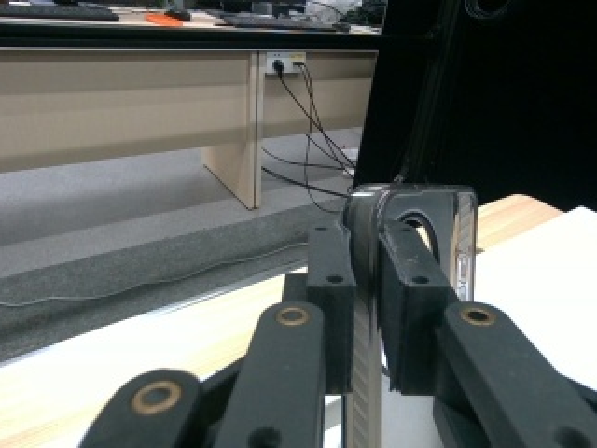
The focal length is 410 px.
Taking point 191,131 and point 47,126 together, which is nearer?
point 47,126

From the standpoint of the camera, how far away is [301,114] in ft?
5.528

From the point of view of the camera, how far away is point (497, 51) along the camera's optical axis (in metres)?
1.200

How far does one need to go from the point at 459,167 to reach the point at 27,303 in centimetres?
148.1

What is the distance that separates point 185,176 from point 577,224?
6.032ft

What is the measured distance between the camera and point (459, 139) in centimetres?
138.4

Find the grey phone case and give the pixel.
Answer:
(416,219)

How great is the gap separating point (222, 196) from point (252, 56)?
0.687 m

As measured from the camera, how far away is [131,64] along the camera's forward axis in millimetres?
1309

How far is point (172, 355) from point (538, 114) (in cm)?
121.4

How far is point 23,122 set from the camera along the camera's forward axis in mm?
1249

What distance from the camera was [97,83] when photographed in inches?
50.78

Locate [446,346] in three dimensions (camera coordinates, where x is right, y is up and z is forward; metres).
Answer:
(0.026, -0.021, 0.068)

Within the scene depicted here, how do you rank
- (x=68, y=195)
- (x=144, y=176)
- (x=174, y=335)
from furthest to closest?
(x=144, y=176) → (x=68, y=195) → (x=174, y=335)

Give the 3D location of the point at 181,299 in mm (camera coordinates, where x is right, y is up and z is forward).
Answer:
(-374, -244, 1330)

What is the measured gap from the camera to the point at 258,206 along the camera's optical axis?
6.023 feet

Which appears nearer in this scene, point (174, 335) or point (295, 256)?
point (174, 335)

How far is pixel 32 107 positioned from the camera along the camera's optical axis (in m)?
1.241
